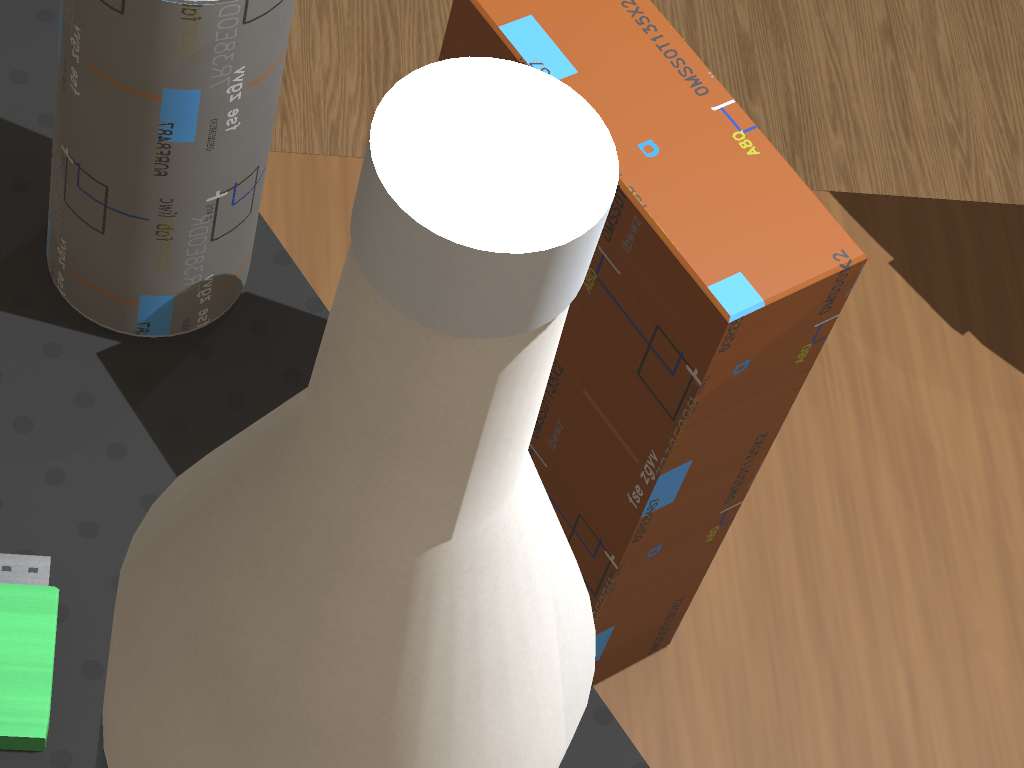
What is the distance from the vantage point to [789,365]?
495 mm

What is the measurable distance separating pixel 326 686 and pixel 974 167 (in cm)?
142.4

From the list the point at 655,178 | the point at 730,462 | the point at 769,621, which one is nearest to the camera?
the point at 655,178

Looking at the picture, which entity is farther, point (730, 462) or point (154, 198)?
point (154, 198)

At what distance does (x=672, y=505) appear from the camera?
0.521 metres

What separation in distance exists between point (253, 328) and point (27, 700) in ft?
0.414

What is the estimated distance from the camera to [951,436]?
65.8 centimetres

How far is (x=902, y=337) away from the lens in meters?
0.675

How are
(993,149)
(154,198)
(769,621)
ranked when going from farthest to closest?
(993,149) > (769,621) > (154,198)

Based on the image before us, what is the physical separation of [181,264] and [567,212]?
32.8 cm

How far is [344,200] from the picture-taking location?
2.178 feet

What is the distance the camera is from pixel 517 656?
1.147 ft

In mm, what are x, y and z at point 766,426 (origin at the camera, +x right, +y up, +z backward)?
(55, -9, -516)

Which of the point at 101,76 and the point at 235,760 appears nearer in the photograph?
the point at 235,760

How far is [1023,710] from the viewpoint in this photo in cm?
61.3

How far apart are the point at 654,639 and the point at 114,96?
0.185 m

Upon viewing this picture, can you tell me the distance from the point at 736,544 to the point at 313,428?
0.316 m

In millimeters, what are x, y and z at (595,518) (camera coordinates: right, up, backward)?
(18, -30, -532)

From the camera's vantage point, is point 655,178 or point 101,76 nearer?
point 655,178

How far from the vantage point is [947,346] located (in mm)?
676

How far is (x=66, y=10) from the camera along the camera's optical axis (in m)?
0.545

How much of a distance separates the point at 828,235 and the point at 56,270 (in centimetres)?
23.1

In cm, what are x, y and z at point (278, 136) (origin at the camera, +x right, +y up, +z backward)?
(-15.5, 16.5, -159.9)
